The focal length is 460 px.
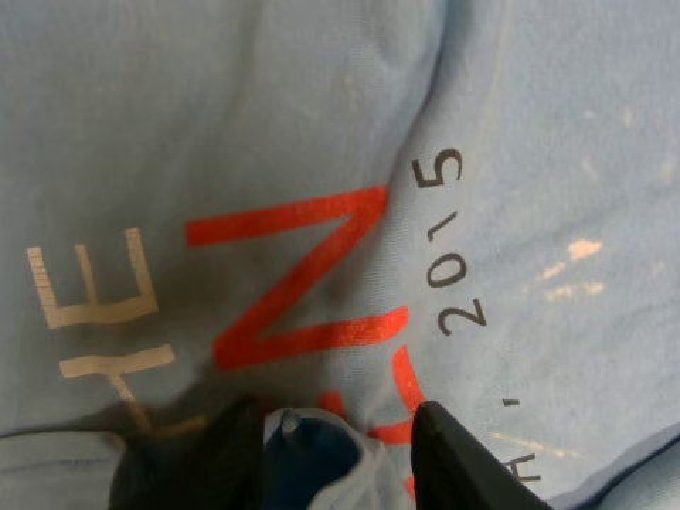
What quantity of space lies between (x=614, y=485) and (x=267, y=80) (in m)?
0.172

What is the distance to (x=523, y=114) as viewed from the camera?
128mm

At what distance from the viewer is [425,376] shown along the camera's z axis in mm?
140

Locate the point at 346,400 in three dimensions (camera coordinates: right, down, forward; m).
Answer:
(0.002, 0.043, 0.137)

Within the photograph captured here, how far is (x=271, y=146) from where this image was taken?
0.122 metres

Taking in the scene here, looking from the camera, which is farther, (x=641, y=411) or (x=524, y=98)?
(x=641, y=411)

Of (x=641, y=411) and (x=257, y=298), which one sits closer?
(x=257, y=298)

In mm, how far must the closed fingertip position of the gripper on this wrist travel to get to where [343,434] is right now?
33

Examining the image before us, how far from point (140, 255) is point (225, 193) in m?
0.028

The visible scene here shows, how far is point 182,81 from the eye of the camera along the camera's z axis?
0.383 ft

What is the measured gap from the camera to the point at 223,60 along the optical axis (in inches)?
4.60

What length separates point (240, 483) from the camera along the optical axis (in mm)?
77

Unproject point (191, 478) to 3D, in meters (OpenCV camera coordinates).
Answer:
(-0.020, 0.030, 0.061)

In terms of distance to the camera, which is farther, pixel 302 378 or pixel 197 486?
pixel 302 378

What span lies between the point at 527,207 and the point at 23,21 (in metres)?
0.140

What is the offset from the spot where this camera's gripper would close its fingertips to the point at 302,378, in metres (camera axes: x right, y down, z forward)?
(-0.010, 0.002, 0.039)

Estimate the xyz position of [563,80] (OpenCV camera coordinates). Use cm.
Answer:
(6.2, -4.9, 12.8)

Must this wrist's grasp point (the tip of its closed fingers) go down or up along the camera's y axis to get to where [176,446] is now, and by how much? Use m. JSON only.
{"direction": "down", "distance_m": 0.022}

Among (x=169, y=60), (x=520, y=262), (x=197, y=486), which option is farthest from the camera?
(x=520, y=262)

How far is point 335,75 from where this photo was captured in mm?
121

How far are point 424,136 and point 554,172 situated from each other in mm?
40

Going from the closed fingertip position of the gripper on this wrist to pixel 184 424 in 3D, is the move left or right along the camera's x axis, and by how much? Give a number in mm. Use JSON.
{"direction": "left", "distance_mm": 45}

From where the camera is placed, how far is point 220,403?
0.133 m

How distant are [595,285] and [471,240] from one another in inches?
1.72

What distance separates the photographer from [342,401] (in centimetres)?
13.7

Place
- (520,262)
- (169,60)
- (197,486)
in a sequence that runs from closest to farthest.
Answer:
(197,486) < (169,60) < (520,262)

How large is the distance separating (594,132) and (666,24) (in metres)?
0.035
